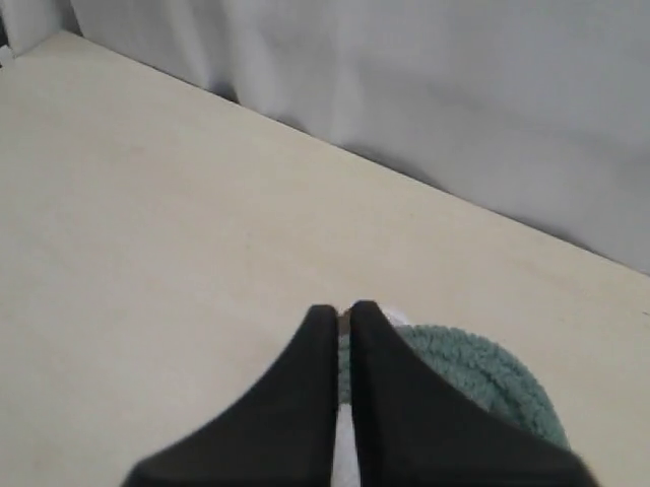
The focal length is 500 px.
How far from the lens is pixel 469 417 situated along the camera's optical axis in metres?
0.067

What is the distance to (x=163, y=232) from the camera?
0.493 metres

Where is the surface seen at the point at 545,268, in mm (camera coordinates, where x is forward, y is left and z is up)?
(479, -211, -43)

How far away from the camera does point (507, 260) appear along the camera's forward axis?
48.3 centimetres

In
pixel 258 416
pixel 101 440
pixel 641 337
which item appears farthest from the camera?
pixel 641 337

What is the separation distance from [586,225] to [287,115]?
1.116 ft

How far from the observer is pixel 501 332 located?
437 mm

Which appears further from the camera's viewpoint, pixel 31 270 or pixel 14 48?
pixel 14 48

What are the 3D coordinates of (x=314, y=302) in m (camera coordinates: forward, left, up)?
(0.449, 0.009, -0.071)

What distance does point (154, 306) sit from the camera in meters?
0.443

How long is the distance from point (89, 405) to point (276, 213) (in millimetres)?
234

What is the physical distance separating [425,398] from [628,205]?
1.510 feet

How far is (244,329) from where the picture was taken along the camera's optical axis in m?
0.433

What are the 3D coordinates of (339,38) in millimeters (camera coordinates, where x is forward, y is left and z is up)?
(474, -15, 175)

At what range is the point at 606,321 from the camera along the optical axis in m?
0.446

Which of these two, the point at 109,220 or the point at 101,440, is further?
the point at 109,220

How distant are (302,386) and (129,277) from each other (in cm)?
42.0

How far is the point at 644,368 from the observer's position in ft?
1.379

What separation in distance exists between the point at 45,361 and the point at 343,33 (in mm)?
384

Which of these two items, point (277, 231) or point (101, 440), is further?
point (277, 231)

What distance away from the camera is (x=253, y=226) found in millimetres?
500

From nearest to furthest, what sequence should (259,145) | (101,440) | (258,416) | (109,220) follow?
1. (258,416)
2. (101,440)
3. (109,220)
4. (259,145)

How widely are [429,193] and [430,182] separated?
0.027 meters
